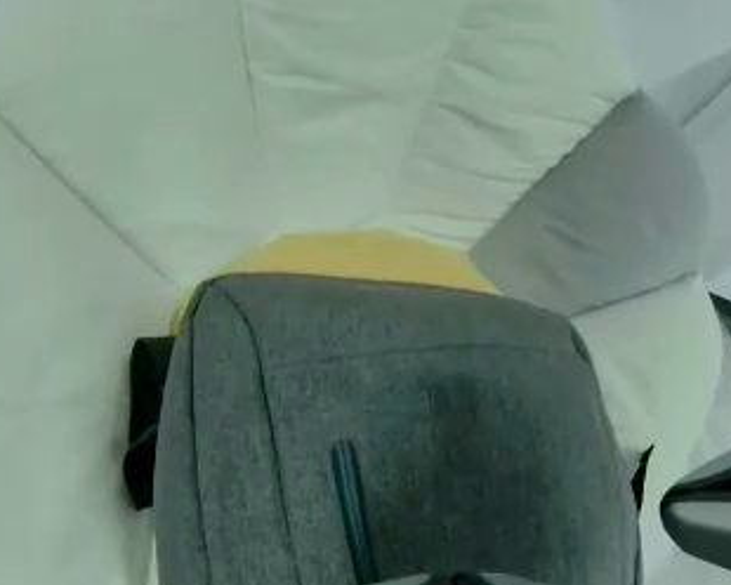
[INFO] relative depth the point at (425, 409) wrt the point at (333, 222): -252 mm
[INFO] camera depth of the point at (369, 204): 421 mm
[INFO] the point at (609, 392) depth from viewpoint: 303 mm
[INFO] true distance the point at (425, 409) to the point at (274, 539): 92 mm
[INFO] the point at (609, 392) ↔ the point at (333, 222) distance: 354 mm
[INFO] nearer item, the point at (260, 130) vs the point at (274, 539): The point at (274, 539)
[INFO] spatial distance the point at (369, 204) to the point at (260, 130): 137 mm
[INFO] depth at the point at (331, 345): 184 mm
